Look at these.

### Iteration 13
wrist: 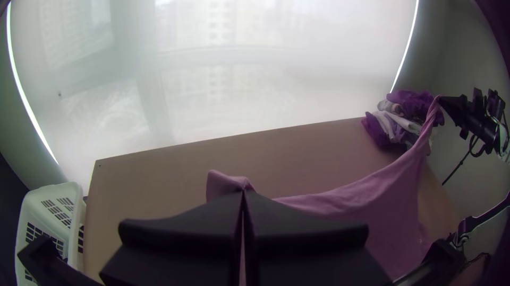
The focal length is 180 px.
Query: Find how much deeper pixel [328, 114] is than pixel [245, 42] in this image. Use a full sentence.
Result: The front-to-back separation from pixel [245, 42] back to pixel [328, 114] is 33 centimeters.
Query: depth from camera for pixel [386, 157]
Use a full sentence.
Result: Pixel [386, 157] appears at a camera distance of 51 centimeters.
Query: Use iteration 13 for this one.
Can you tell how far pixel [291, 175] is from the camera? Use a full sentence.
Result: The distance from the camera to pixel [291, 175] is 44 centimeters.
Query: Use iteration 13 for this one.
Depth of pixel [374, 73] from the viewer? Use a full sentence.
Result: Seen from the camera, pixel [374, 73] lies at a depth of 71 centimeters.

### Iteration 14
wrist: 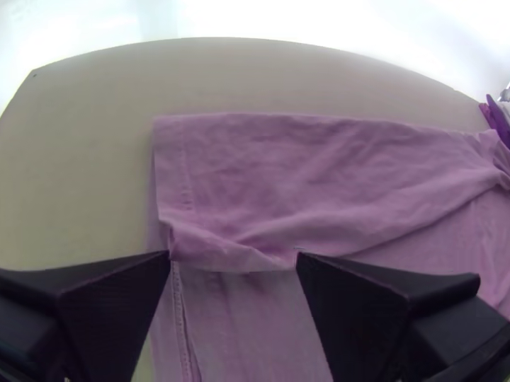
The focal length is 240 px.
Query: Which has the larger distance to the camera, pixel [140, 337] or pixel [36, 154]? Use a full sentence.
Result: Comparing how far pixel [140, 337] and pixel [36, 154] are from the camera, the farther is pixel [36, 154].

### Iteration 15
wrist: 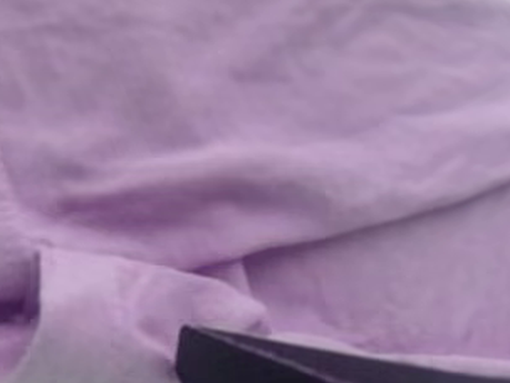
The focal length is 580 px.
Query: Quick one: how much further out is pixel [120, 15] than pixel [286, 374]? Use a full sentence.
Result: Relative to pixel [286, 374], pixel [120, 15] is further back by 10 centimeters.
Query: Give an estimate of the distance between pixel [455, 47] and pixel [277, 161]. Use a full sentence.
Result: The Euclidean distance from pixel [455, 47] to pixel [277, 161] measures 16 centimeters.
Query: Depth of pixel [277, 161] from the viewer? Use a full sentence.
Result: The depth of pixel [277, 161] is 19 centimeters.
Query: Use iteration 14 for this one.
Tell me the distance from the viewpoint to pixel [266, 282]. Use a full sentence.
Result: Pixel [266, 282] lies at roughly 14 centimeters from the camera.

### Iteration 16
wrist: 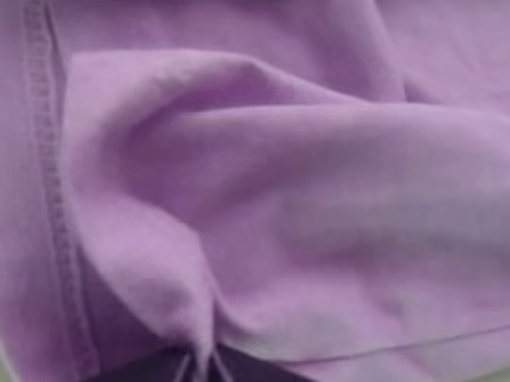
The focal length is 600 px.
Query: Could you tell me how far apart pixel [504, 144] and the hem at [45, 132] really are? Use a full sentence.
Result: In the real scene, pixel [504, 144] and the hem at [45, 132] are separated by 12 centimeters, point to point.
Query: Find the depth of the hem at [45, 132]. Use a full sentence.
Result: From the look of it, the hem at [45, 132] is 12 centimeters from the camera.

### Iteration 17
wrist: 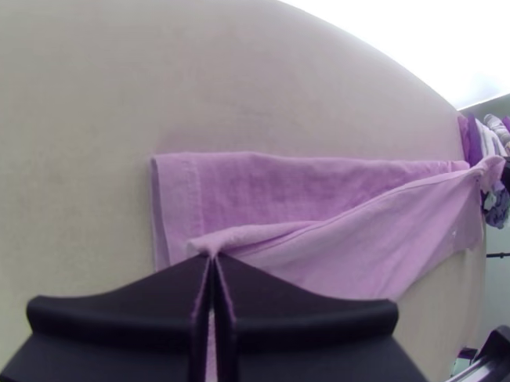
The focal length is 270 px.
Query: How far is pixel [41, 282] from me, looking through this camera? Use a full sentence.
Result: From the look of it, pixel [41, 282] is 11 centimeters from the camera.
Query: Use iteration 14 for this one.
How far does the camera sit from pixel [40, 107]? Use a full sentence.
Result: The distance from the camera to pixel [40, 107] is 19 centimeters.
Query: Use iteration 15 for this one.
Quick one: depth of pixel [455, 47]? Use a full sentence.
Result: Pixel [455, 47] is at a depth of 29 centimeters.
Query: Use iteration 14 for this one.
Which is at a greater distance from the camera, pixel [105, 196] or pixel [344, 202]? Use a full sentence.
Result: Between pixel [105, 196] and pixel [344, 202], the more distant from the lens is pixel [344, 202].
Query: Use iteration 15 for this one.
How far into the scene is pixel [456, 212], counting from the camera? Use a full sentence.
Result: The distance from the camera to pixel [456, 212] comes out to 25 centimeters.
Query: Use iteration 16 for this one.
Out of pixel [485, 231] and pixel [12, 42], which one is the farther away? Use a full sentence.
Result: Between pixel [12, 42] and pixel [485, 231], the one that lies farther from the camera is pixel [485, 231].
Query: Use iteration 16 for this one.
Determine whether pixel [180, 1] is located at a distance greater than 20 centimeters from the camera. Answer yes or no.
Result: No.
